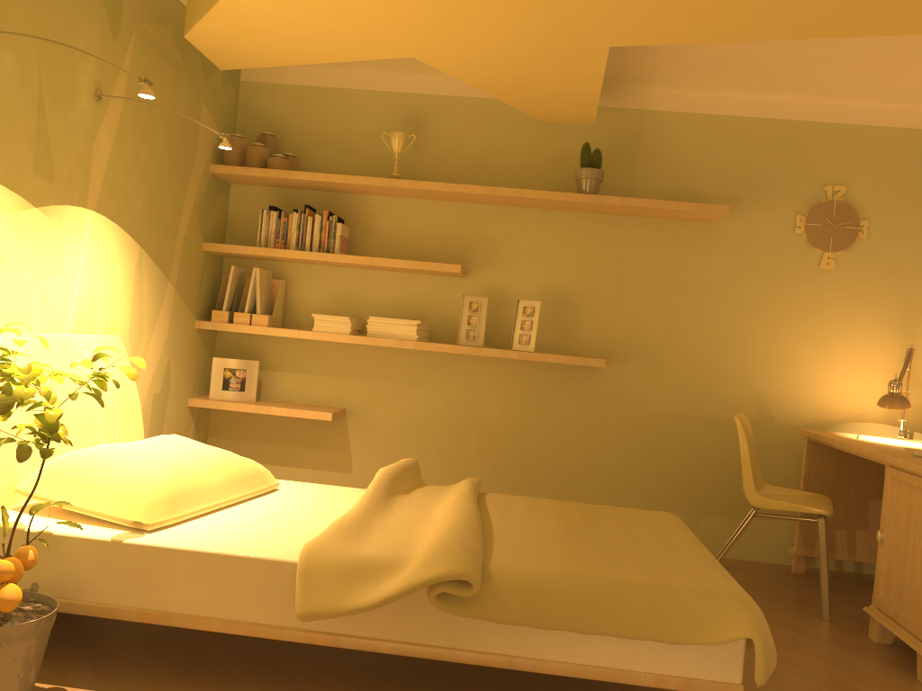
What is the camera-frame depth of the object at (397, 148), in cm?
415.7
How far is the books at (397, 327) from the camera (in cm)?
413.7
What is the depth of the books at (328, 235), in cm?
416.9
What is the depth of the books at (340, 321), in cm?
417.8
